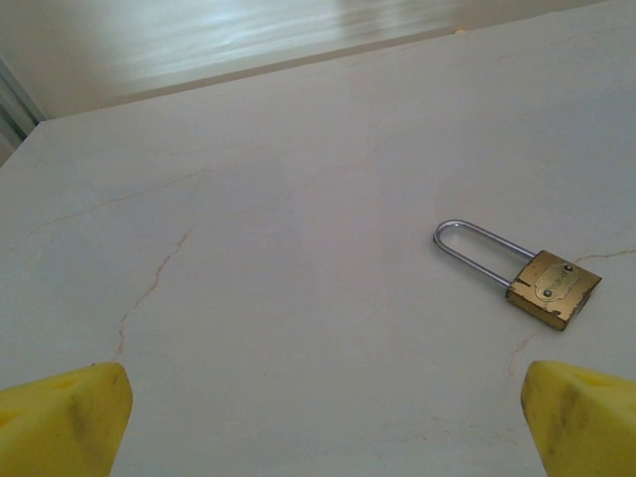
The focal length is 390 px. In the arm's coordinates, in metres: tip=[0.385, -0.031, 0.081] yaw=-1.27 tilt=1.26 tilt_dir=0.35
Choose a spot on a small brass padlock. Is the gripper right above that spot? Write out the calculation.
Small brass padlock: at (553, 287)
Where the gripper would land: (354, 467)
Gap right in the image ≈ 0.089 m
Gap up in the image ≈ 0.060 m
Image right, in the arm's axes = (cos(yaw), sin(yaw)) = (cos(-1.27), sin(-1.27)) = (0.296, -0.955)
Image up, in the arm's axes = (-sin(yaw), cos(yaw)) = (0.955, 0.296)
Move = gap right × image right + gap up × image up = 0.089 × (0.296, -0.955) + 0.060 × (0.955, 0.296) = (0.084, -0.067) m
Target = tip + move = (0.385, -0.031) + (0.084, -0.067) = (0.469, -0.098) m
Distance to move = √(0.084² + (-0.067)²) = 0.107 m
Lined up (within 0.02 m)? 0.107 ≥ 0.02, so no
